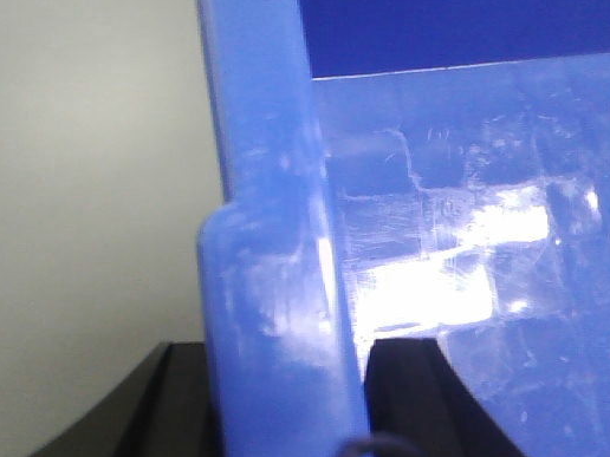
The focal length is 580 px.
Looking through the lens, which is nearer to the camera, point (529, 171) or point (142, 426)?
point (142, 426)

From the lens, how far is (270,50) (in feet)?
0.277

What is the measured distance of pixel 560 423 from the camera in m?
0.269

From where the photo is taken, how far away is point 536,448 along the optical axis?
26.6cm

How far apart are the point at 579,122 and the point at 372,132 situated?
106 mm

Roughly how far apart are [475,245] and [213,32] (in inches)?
8.52

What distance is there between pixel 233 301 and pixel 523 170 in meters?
0.241

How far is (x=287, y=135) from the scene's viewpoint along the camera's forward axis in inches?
3.22

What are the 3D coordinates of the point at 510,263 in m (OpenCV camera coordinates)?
(0.096, 0.016, 0.278)

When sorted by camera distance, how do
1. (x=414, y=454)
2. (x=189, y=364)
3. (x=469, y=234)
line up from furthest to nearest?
1. (x=469, y=234)
2. (x=189, y=364)
3. (x=414, y=454)

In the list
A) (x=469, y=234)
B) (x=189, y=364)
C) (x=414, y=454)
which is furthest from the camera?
(x=469, y=234)

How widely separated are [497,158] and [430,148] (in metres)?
0.033

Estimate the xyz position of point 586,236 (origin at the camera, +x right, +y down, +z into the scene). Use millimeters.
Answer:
(136, 4, 288)

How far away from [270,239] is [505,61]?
0.254 metres

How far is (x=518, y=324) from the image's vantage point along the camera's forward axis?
27.2 centimetres

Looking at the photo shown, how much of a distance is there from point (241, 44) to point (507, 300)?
0.225 meters

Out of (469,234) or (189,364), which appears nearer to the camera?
(189,364)

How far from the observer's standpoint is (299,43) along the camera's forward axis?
8.7cm

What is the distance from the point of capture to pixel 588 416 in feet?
0.889

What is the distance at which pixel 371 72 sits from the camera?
0.287 m

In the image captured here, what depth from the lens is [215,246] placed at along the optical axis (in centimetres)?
7.8

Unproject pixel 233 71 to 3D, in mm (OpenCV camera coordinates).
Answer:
(-10, -23, 84)
